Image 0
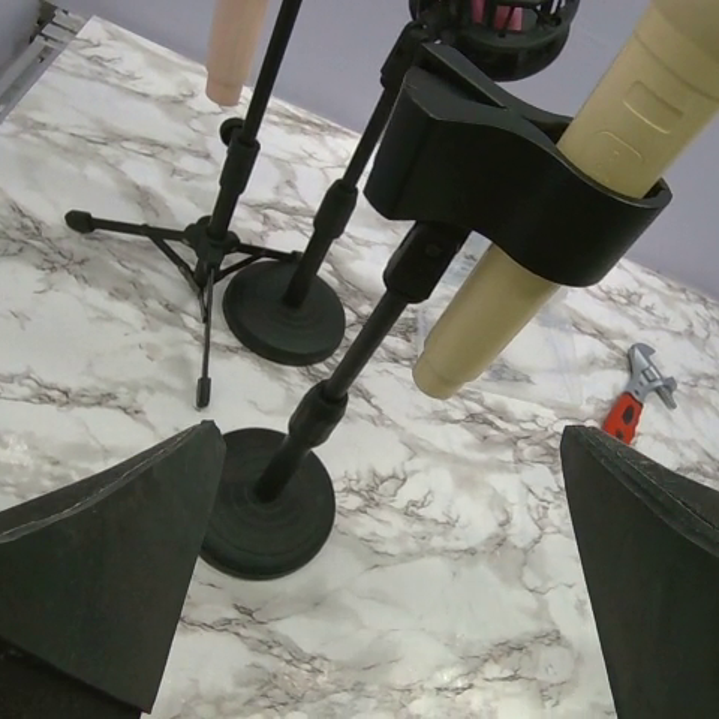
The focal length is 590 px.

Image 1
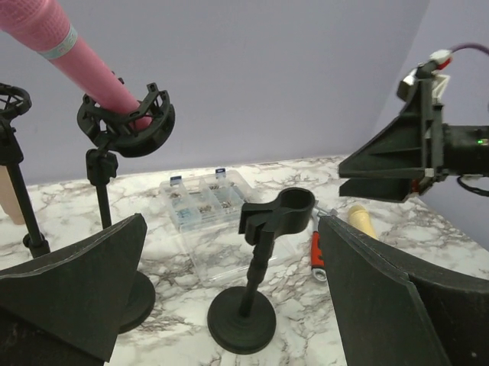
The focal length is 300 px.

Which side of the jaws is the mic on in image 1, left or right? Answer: Left
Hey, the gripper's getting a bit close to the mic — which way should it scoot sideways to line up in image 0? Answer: Right
